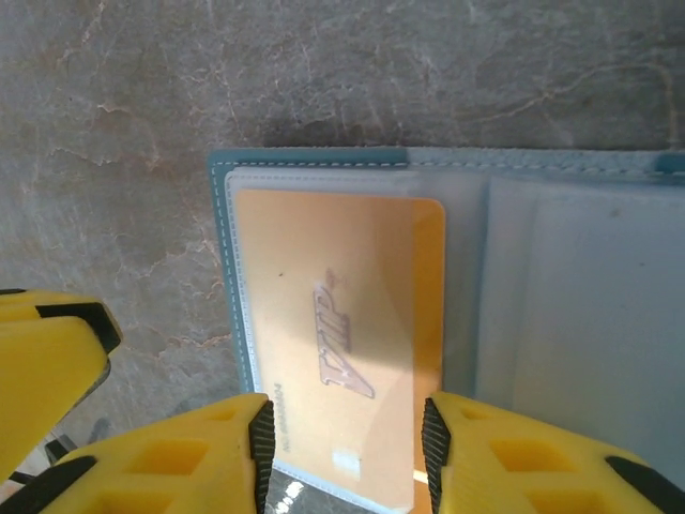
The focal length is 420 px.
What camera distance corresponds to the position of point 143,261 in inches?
7.07

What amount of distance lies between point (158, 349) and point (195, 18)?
0.14m

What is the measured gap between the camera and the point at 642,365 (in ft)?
0.22

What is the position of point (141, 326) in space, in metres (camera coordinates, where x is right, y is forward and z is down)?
(-0.099, 0.201, 0.035)

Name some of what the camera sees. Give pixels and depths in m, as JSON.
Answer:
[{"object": "tan credit card", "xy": [337, 332], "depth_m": 0.102}]

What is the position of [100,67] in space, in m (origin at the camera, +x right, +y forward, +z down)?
(-0.092, 0.155, -0.069)

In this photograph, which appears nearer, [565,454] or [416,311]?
[565,454]

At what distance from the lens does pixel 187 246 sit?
0.15 m

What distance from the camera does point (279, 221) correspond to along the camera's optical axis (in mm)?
101

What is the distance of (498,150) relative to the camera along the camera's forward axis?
78 mm

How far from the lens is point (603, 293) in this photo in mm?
69

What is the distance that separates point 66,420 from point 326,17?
1.321 feet

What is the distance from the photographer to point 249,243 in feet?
0.36

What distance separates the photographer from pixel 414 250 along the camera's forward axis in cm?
8.5

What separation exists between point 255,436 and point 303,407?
0.04 metres

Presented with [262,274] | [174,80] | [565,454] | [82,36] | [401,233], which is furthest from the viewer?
[82,36]

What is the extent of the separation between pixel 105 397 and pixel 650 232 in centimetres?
30.7

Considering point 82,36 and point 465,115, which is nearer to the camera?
point 465,115
